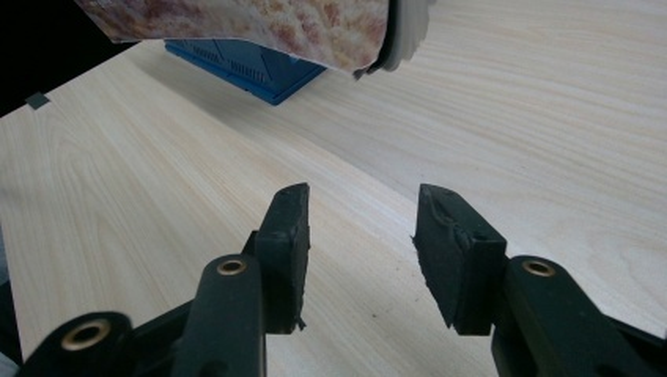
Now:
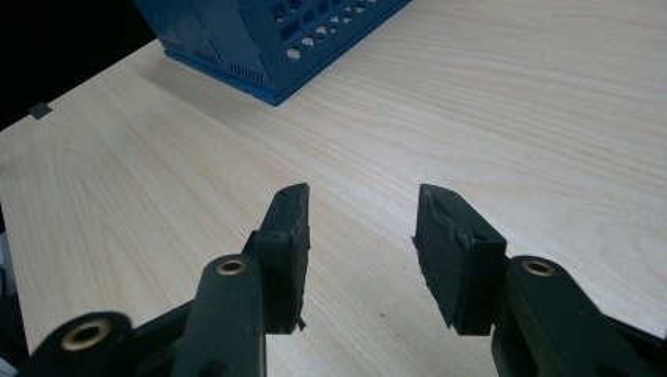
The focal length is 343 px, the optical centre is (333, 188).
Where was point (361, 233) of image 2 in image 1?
[355, 234]
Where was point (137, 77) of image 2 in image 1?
[137, 71]
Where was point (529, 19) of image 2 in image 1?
[528, 29]
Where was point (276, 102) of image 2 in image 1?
[275, 102]
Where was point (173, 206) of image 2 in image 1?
[170, 202]
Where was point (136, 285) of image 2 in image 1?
[130, 279]
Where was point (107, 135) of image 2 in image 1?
[105, 128]
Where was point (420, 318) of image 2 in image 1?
[411, 319]
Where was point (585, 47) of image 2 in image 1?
[582, 59]
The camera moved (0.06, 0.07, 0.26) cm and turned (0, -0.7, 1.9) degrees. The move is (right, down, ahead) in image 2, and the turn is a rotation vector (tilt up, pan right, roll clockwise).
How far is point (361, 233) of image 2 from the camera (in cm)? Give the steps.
Match in image 1: (355, 234)
Lens distortion: small
Without the rotation = (355, 234) rotated by (0, 0.7, -1.9) degrees = (361, 233)
Shift in x = 361 - 361 = 0 px, too small to triangulate
Depth: about 19.7 cm
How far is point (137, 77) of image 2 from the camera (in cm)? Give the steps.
Match in image 1: (137, 71)
Lens distortion: small
Without the rotation = (137, 71) rotated by (0, 0.7, -1.9) degrees = (139, 78)
Shift in x = 139 - 137 = 2 px, too small to triangulate
Depth: about 42.5 cm
